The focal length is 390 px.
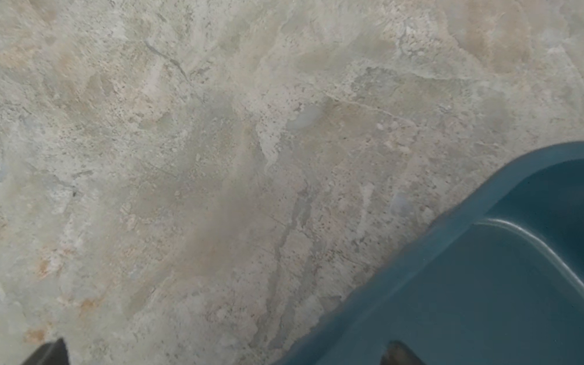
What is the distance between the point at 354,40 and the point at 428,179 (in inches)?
3.04

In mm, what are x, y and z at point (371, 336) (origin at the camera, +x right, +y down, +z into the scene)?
(32, 62, 188)

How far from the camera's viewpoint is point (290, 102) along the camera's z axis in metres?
0.204

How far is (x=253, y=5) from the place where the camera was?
21.1 centimetres

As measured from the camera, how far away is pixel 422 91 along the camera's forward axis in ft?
0.704

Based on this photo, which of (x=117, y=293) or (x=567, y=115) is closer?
(x=117, y=293)

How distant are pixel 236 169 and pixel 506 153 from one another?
134 mm

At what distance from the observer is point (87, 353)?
0.171 meters

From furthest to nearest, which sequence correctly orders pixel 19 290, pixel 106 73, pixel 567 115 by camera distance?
pixel 567 115 > pixel 106 73 > pixel 19 290

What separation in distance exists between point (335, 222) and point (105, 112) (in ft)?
0.419

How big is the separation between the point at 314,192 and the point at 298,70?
0.061 m

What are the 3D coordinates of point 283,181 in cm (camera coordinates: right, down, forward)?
(-0.6, -0.1, 19.6)

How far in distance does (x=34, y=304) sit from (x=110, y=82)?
0.353ft

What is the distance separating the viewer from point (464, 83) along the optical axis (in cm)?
21.8

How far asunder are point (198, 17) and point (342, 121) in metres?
0.095

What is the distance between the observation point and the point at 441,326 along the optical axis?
0.631ft

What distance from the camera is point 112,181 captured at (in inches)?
7.26

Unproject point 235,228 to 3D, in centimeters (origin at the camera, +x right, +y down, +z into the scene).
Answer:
(-2.8, 2.0, 19.0)

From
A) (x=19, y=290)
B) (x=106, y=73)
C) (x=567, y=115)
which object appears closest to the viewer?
(x=19, y=290)

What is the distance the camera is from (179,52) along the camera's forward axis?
200 mm

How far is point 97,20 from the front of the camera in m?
0.197
